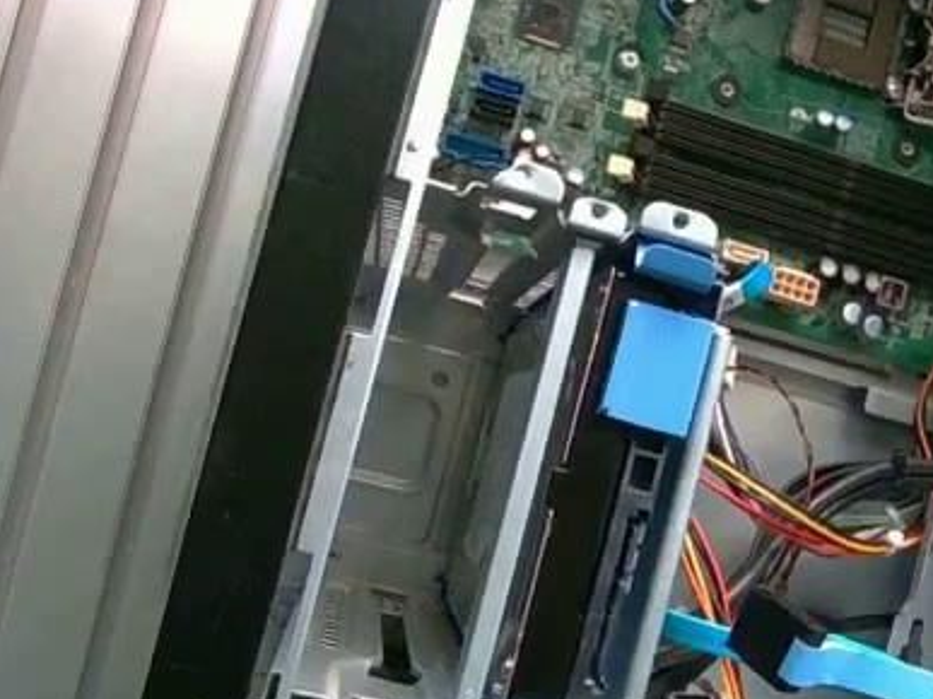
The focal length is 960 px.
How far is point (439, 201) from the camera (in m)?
0.214
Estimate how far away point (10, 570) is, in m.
0.341
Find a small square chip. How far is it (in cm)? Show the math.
Position in the image: (550, 6)
Endpoints: (521, 7), (577, 21)
Apparent size = √((577 - 521)² + (21 - 7)²) = 58 px
Real size ≈ 2.1 cm
Distance from the camera = focal length · real size / apparent size = 960 · 2.1 / 58 = 34.8 cm
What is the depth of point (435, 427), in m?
0.355
